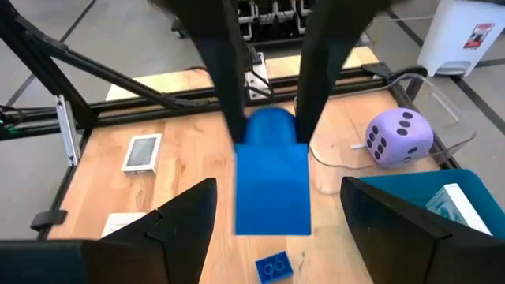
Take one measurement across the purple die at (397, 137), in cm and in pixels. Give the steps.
Physical size ≈ 9.3 cm
Edges: (390, 109), (404, 160)
Size in pixels = √((404 - 390)² + (160 - 109)²) = 53 px
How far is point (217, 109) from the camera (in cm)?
61.0
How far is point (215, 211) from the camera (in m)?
0.100
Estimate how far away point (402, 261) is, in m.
0.068
